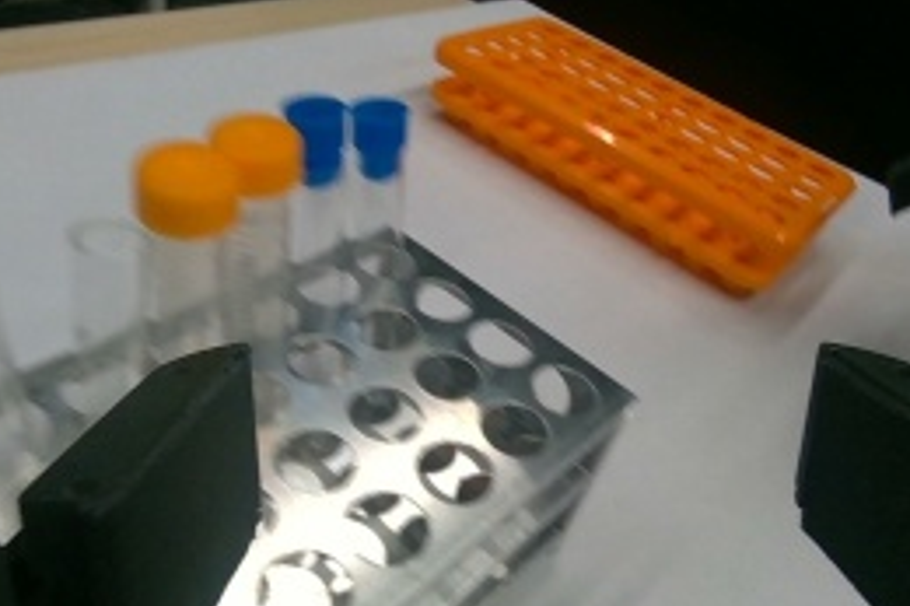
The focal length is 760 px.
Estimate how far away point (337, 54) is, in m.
0.52
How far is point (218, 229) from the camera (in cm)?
15.6
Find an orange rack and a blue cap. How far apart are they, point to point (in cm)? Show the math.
Orange rack: pixel (712, 187), depth ≈ 39.4 cm
Blue cap: pixel (383, 113), depth ≈ 20.6 cm
Gap in the image plane ≈ 15.3 cm
Depth gap = 39.4 − 20.6 = 18.8 cm
Total distance = √(gap in the image plane² + depth gap²) = √(15.3² + 18.8²) = 24.2 cm
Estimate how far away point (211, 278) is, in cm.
16.5
